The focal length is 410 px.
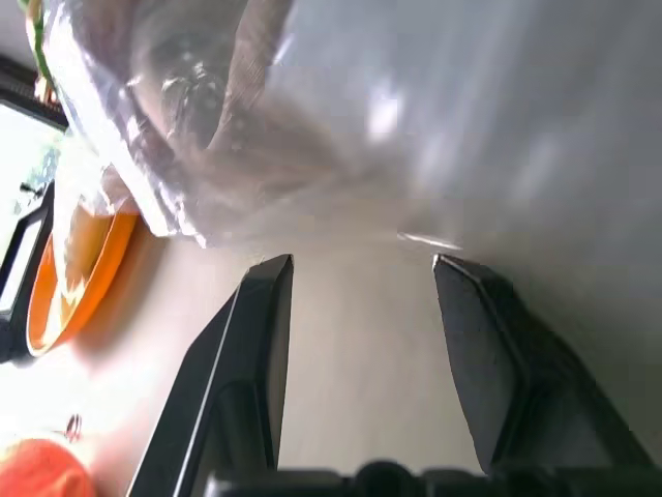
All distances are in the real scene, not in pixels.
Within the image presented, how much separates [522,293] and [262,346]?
48 millimetres

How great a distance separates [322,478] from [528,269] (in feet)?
0.168

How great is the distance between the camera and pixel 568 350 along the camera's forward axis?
68mm

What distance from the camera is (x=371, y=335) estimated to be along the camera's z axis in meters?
0.098

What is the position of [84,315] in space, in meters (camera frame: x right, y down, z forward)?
(-0.156, 0.041, 0.254)

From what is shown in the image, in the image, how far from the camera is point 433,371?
8.1cm

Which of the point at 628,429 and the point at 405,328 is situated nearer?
the point at 628,429

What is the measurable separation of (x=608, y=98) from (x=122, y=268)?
25.6 centimetres

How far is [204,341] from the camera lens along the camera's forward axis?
0.070 meters

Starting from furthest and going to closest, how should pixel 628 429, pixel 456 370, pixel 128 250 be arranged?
pixel 128 250 > pixel 456 370 > pixel 628 429

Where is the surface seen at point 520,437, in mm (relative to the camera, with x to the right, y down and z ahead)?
(32, 32, 68)

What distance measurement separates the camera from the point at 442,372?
7.9 centimetres

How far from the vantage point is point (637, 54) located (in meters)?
0.073

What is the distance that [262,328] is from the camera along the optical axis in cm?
6.8

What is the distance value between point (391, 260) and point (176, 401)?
0.199 ft

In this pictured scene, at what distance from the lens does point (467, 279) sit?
0.085 m

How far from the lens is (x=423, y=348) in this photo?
0.085 m

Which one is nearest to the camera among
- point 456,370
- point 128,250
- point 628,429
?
point 628,429

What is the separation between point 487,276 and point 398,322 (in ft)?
0.073

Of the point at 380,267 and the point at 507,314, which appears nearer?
the point at 507,314

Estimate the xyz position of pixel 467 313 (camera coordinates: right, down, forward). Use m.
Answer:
(0.028, 0.013, 0.083)

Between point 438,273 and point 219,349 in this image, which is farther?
point 438,273

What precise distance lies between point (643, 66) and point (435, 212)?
0.048 metres
